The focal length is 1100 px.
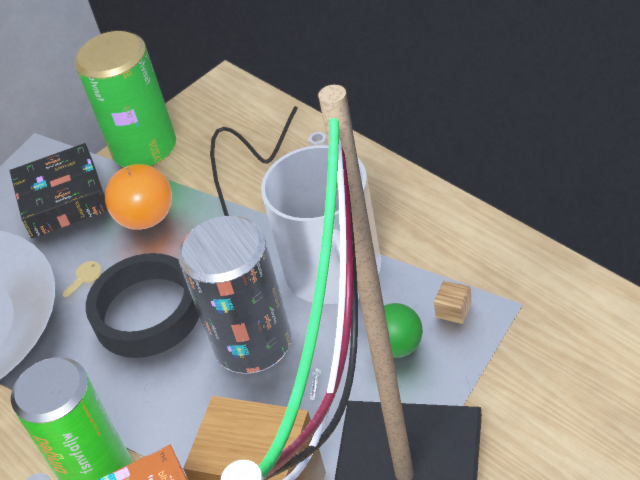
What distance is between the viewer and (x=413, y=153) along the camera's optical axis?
2344 mm

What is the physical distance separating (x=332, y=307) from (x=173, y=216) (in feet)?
0.64

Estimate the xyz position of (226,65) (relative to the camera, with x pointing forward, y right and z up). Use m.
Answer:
(1.164, -0.099, 0.184)

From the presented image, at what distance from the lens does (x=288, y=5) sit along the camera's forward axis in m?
2.77

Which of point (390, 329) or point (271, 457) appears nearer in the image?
point (271, 457)

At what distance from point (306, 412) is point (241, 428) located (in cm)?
4.6

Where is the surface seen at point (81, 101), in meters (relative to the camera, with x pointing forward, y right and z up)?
(1.434, -0.310, 0.180)

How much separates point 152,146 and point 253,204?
0.12m

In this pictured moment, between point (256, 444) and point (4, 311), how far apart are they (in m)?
0.33

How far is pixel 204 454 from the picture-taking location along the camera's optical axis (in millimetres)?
743

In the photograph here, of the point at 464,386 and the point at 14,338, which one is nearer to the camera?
the point at 464,386

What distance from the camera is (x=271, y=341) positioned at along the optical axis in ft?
2.83

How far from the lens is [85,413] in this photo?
0.74m

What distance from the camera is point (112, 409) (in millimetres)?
883

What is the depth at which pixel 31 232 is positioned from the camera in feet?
3.36

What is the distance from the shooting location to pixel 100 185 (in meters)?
1.04

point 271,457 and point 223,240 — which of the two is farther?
point 223,240

